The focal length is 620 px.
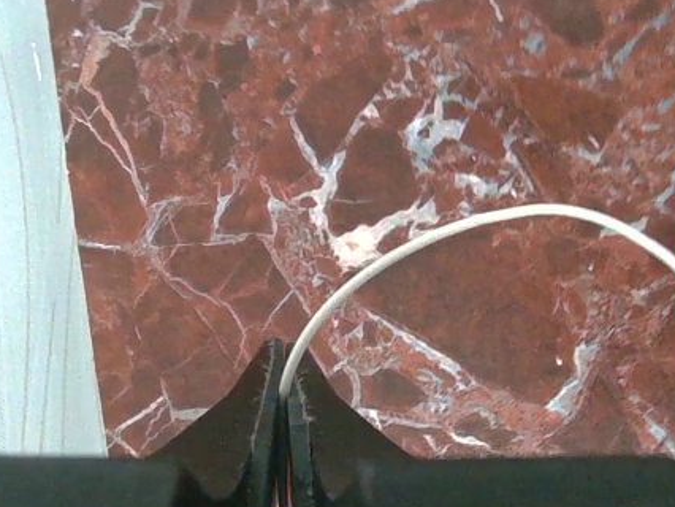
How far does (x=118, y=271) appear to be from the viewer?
0.350 m

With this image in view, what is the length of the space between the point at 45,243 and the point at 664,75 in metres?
0.372

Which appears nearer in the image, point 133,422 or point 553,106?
point 553,106

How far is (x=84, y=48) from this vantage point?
1.186 feet

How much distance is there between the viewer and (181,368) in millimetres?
325

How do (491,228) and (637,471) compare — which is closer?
(637,471)

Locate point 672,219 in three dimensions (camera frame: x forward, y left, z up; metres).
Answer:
(0.210, -0.108, 0.011)

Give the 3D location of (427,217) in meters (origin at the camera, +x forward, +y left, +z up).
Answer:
(0.253, -0.035, 0.014)

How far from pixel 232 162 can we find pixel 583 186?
161 mm

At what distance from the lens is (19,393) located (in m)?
0.377

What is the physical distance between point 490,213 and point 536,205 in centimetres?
1.7

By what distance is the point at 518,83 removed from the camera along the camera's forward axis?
0.234m

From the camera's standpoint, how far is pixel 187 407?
32.3cm

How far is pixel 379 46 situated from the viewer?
0.263 meters

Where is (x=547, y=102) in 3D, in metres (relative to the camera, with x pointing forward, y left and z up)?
(0.229, -0.075, 0.054)

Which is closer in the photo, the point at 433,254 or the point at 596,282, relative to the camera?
the point at 596,282

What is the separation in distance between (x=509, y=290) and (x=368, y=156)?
0.081 m

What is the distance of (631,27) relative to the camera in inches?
8.48

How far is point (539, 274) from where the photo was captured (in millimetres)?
231

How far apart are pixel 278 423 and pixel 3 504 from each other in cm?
6.6

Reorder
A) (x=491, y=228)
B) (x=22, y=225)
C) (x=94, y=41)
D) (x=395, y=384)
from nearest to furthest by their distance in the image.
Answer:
(x=491, y=228) < (x=395, y=384) < (x=94, y=41) < (x=22, y=225)

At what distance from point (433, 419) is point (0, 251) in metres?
0.296

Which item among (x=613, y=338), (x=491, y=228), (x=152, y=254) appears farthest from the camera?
(x=152, y=254)
